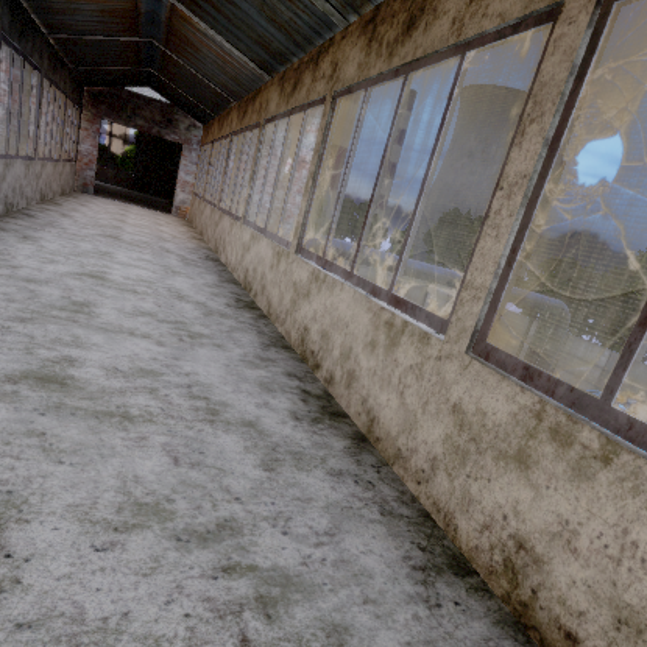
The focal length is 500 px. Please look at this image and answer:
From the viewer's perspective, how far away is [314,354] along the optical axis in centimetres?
431

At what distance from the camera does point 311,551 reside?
6.17 ft

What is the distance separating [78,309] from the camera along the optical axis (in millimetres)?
4220

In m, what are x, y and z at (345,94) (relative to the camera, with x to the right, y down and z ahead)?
(0.20, -2.02, 4.84)

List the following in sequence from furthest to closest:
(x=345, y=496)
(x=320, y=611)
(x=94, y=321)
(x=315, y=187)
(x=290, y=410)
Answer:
(x=315, y=187)
(x=94, y=321)
(x=290, y=410)
(x=345, y=496)
(x=320, y=611)

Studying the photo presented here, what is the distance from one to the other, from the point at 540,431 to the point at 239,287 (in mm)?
5869

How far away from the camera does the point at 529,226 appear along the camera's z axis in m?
2.28

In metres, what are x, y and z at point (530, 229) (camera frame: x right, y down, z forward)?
(0.92, -0.40, 2.29)

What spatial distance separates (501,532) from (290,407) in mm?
1690

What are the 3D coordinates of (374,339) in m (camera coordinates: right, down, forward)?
(0.34, 0.12, 3.33)

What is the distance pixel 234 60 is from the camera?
325 inches

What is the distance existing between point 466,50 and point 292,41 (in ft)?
12.3

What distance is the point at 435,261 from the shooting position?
4199 cm

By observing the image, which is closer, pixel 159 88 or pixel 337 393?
pixel 337 393

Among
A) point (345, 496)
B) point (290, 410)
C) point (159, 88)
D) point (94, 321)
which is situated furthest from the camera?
point (159, 88)

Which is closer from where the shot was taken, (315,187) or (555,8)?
(555,8)

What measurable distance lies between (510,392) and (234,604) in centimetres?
138

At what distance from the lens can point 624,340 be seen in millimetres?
27318

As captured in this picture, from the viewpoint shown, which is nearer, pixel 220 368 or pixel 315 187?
pixel 220 368

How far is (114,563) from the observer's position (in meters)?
1.56

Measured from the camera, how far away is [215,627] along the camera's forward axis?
1405mm

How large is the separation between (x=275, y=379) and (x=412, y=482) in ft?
5.02

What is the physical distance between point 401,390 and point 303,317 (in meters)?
2.01
